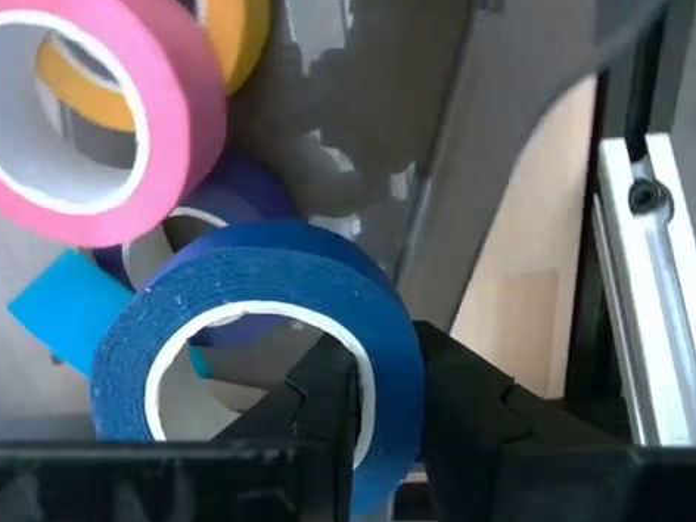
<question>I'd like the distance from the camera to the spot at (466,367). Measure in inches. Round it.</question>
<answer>about 3 in</answer>
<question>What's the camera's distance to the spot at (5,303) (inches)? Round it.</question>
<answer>about 8 in</answer>
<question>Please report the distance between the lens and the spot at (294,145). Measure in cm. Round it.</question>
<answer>about 16 cm</answer>
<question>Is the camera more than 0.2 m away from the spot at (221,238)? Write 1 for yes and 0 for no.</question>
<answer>0</answer>
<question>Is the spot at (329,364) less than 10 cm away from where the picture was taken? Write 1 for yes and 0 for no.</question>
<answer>1</answer>
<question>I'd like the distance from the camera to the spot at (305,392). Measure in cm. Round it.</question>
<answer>about 7 cm</answer>
